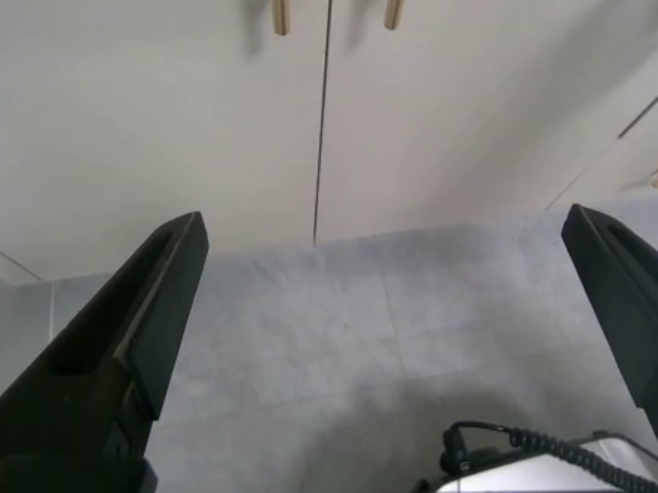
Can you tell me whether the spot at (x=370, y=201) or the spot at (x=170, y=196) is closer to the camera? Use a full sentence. In the depth comparison of the spot at (x=370, y=201) and the spot at (x=170, y=196), the closer one is the spot at (x=170, y=196).
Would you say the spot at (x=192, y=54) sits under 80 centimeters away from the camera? Yes
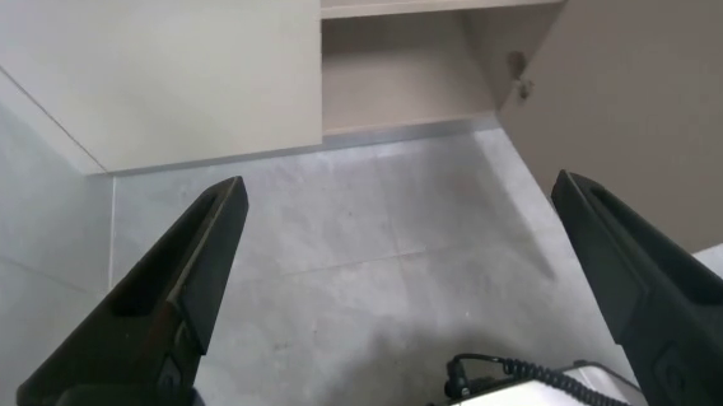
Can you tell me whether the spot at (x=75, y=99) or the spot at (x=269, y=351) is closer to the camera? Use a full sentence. In the depth comparison of the spot at (x=75, y=99) and the spot at (x=269, y=351), the closer one is the spot at (x=75, y=99).
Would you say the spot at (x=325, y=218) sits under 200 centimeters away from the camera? Yes
